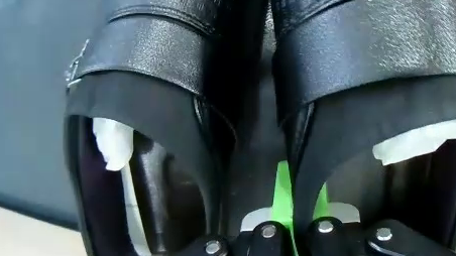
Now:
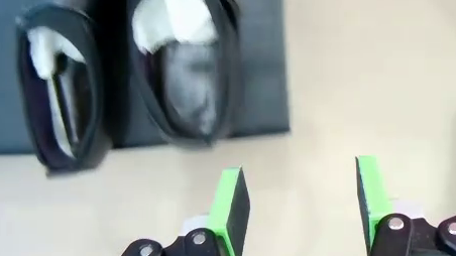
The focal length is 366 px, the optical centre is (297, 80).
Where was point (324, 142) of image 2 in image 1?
out of view
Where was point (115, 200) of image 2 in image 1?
out of view
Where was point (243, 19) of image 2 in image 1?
hidden
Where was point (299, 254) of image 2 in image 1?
out of view
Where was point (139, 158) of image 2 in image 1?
hidden
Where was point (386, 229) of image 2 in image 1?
on the gripper
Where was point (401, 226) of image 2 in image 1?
on the gripper
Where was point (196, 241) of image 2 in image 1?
on the gripper
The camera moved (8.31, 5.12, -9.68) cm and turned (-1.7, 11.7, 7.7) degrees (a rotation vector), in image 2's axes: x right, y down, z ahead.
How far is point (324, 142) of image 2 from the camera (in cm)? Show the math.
Same point in image 1: out of view, so can't triangulate
Depth ≈ 40.3 cm
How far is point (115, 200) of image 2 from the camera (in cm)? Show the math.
Same point in image 1: out of view, so can't triangulate
Depth ≈ 35.7 cm
